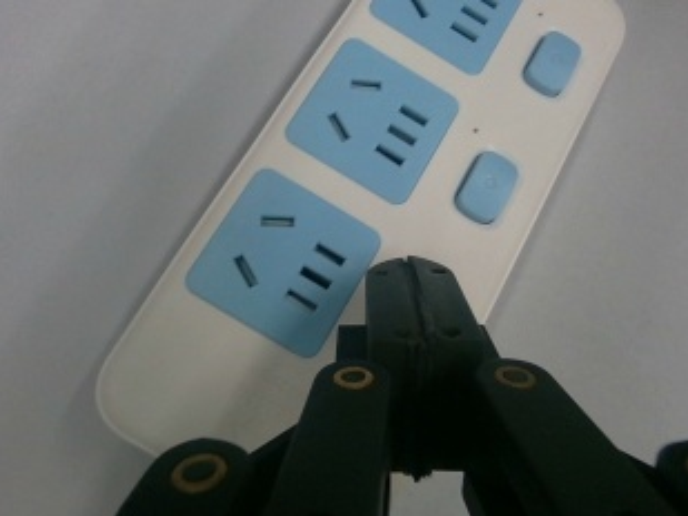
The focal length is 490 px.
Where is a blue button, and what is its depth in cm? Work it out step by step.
Position in the image: (490, 181)
Edge pixels: (467, 178), (508, 199)
Span in the image = √((508 - 467)² + (199 - 178)²) = 46 px
True span ≈ 1.2 cm
Distance = focal length · true span / span in the image = 490 · 1.2 / 46 = 12.8 cm
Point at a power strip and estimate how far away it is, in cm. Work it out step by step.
Position in the image: (401, 163)
Edge pixels: (255, 142), (492, 304)
Span in the image = √((492 - 255)² + (304 - 142)²) = 287 px
True span ≈ 7.0 cm
Distance = focal length · true span / span in the image = 490 · 7.0 / 287 = 12.0 cm
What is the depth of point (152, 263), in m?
0.14
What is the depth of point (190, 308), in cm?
10.8
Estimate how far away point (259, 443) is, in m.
0.11
